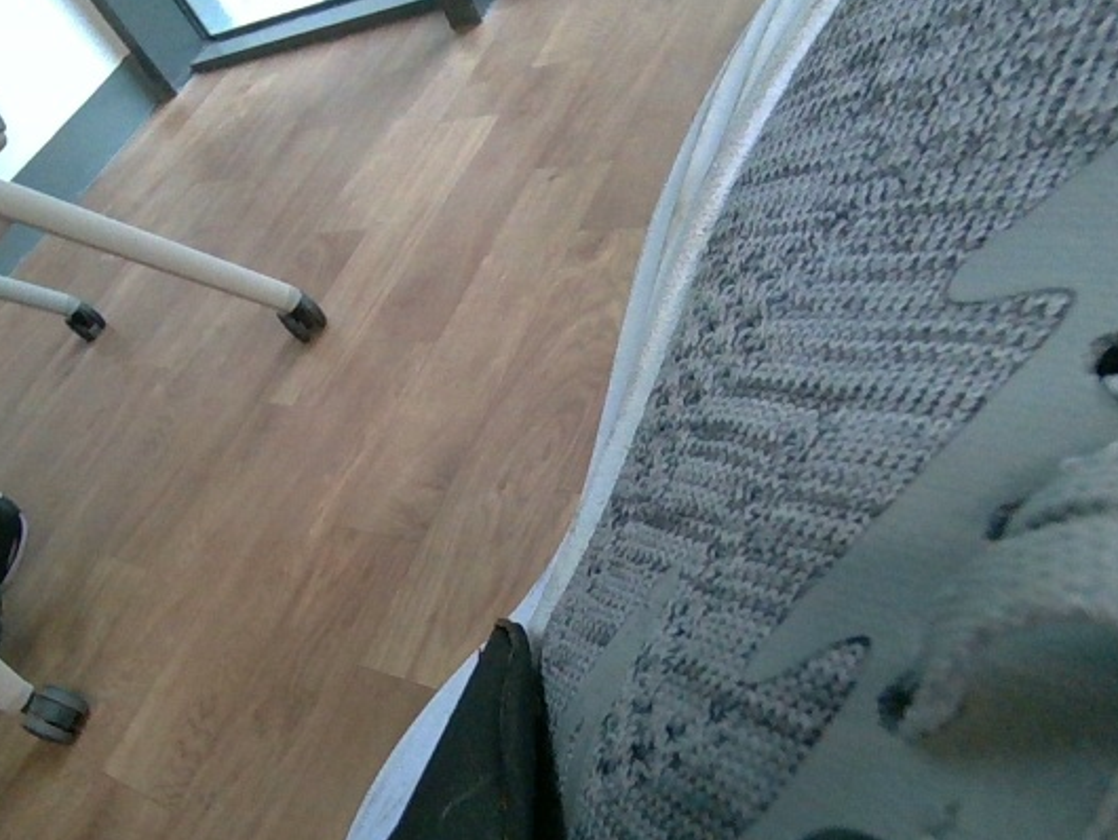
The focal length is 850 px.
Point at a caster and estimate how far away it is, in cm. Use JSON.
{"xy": [58, 710], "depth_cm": 75.0}
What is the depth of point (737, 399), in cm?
7.9
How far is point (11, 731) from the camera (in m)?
0.798
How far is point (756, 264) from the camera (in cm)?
8.5
